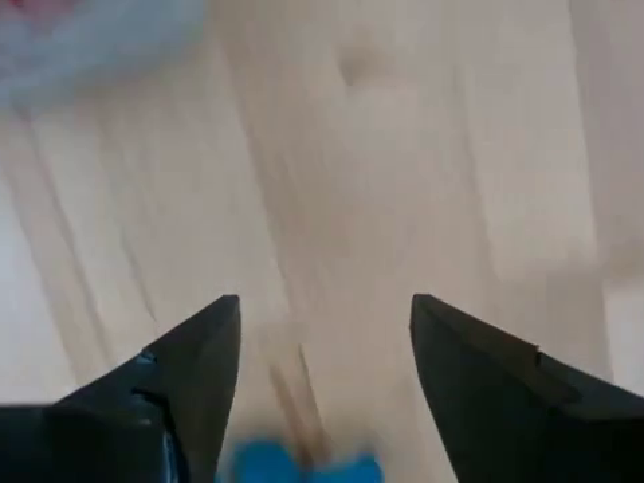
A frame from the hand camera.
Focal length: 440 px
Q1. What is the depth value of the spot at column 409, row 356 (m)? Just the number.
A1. 0.214

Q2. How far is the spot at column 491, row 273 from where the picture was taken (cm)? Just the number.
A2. 20.5

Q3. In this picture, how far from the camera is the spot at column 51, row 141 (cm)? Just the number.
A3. 19.3

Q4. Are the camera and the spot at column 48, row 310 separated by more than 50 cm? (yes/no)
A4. no

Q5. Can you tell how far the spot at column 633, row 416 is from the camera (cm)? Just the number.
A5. 5.2

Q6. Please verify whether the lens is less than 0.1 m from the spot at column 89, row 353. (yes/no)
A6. no

